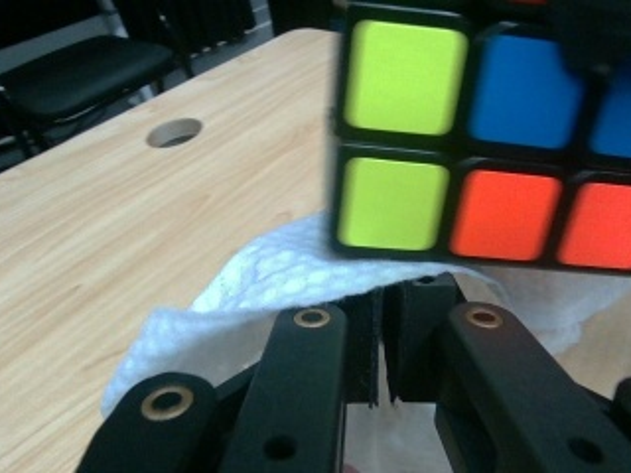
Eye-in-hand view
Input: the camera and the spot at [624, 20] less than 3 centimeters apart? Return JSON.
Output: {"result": false}
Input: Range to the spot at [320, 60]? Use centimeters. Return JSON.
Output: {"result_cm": 45.5}
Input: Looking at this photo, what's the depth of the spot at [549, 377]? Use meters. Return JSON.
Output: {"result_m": 0.066}
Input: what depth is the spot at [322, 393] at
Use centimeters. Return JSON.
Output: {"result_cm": 6.5}
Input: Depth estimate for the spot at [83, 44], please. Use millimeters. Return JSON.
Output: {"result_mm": 1214}
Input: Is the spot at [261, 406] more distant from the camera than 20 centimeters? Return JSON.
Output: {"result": false}
